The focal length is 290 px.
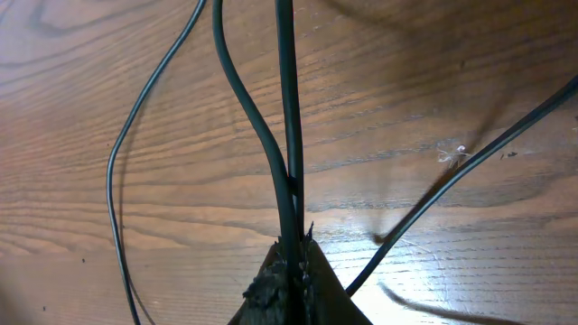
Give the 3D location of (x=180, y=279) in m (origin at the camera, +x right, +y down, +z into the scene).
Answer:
(-0.094, 0.105, 0.258)

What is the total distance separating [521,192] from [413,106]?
6.8 centimetres

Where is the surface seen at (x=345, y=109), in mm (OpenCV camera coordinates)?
(36, -31, 177)

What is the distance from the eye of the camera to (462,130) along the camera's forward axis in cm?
15.2

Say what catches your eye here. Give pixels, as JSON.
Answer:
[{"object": "slack black cable", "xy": [470, 167]}]

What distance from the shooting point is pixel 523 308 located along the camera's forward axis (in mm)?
151

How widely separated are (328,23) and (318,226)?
0.127 m

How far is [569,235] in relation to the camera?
0.139 meters

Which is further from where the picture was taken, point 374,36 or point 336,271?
point 336,271

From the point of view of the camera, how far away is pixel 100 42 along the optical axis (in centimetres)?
26.3

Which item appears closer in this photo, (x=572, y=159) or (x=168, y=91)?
(x=572, y=159)

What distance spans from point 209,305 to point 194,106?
0.166 metres

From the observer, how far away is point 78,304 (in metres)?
0.337

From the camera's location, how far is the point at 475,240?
0.156m

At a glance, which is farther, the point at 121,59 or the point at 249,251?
the point at 121,59

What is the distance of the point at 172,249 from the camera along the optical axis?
0.844 feet

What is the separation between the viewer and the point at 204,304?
0.249 meters

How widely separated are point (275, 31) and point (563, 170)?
0.172m
